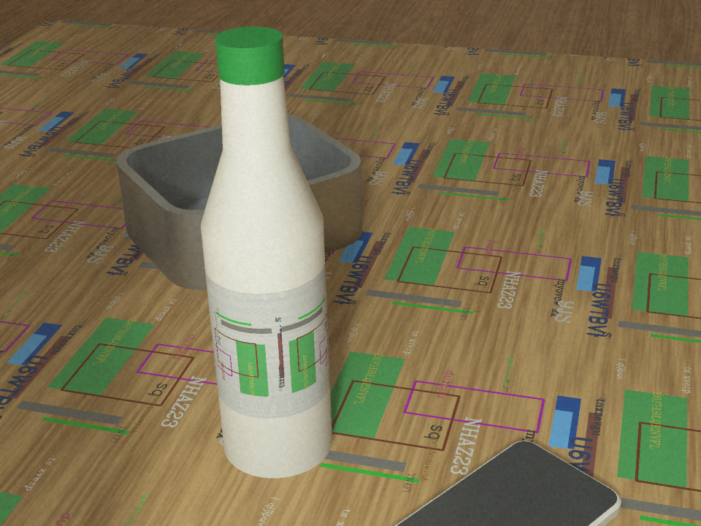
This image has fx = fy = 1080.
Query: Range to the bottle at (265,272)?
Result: about 0.507 meters
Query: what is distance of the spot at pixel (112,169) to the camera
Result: about 0.907 meters
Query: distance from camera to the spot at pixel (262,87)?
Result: about 0.478 meters
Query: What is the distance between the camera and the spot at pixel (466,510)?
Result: about 0.535 meters
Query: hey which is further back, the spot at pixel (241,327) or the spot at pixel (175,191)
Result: the spot at pixel (175,191)
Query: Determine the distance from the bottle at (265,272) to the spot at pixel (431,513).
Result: about 0.147 meters
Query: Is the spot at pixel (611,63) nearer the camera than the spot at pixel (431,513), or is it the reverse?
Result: the spot at pixel (431,513)
